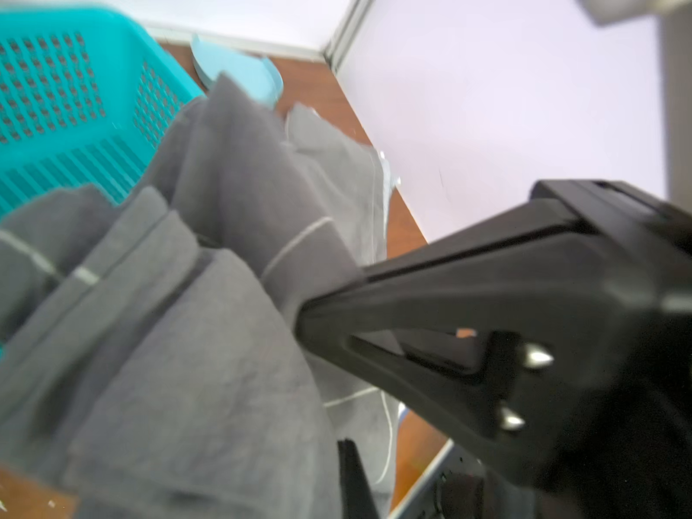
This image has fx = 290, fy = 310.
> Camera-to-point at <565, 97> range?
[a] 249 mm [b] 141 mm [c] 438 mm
[c]
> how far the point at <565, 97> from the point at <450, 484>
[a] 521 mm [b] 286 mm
[a]
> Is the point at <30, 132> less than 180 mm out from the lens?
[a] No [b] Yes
[a]
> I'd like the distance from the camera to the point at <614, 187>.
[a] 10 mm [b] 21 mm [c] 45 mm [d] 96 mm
[d]
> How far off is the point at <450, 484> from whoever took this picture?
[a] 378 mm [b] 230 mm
[a]
